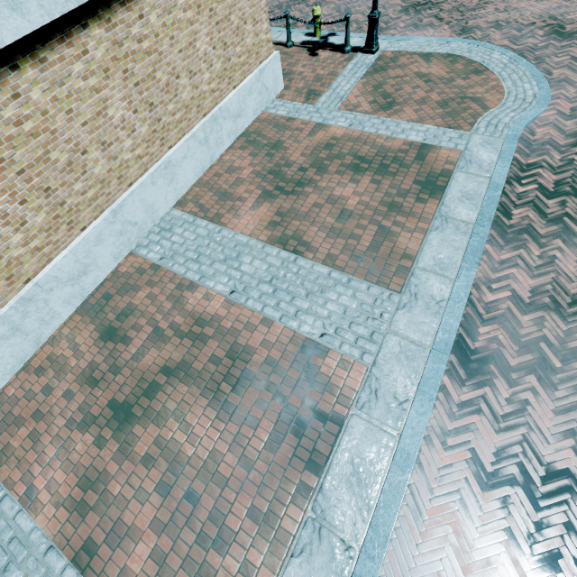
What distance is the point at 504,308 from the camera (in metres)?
4.35

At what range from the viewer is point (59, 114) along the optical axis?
160 inches

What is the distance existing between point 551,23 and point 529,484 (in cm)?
1188

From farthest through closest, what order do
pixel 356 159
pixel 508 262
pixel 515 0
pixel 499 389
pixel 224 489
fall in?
pixel 515 0, pixel 356 159, pixel 508 262, pixel 499 389, pixel 224 489

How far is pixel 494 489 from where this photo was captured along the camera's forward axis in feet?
10.9

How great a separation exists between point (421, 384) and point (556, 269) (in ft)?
9.89

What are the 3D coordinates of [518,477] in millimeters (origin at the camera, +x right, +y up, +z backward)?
(2682, -2199, -3359)

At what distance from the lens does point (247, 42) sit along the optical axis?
6.52 metres

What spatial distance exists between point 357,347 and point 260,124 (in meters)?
6.21

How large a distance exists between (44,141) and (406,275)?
570cm

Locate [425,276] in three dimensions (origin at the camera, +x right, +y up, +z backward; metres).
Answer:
(2.19, 0.20, -4.63)

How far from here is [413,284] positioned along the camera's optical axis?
181 inches

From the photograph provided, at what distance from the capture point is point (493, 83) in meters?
7.13

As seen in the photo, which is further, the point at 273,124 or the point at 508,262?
the point at 273,124

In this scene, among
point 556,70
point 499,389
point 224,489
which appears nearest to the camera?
point 224,489

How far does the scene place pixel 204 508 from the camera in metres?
3.51

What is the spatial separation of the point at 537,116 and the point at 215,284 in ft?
25.5

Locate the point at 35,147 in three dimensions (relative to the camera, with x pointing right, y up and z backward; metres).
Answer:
(-3.49, 1.95, -3.99)

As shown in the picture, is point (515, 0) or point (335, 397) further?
point (515, 0)

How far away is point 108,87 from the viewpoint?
14.7 ft

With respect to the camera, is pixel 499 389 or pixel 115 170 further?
pixel 115 170

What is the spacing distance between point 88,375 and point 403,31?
12555mm

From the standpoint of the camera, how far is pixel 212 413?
404cm
